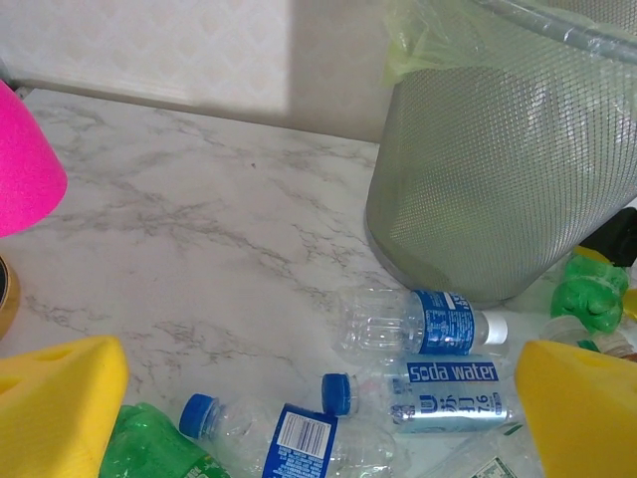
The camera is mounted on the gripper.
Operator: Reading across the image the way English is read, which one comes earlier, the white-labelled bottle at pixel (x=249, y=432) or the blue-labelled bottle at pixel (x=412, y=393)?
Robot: the white-labelled bottle
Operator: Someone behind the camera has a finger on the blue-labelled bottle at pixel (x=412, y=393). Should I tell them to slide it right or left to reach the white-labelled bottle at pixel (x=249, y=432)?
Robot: left
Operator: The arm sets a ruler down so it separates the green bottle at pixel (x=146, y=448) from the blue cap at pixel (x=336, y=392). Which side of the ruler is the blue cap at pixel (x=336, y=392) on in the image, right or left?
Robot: right
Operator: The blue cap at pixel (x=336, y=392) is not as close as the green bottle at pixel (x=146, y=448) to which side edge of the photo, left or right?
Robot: left
